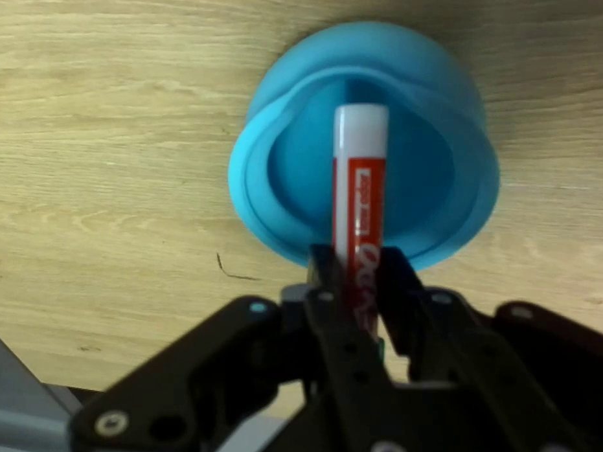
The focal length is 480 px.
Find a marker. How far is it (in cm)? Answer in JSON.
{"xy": [361, 118], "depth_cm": 15.1}
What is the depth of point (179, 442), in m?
0.085
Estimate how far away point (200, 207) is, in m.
0.303
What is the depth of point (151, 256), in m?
0.350
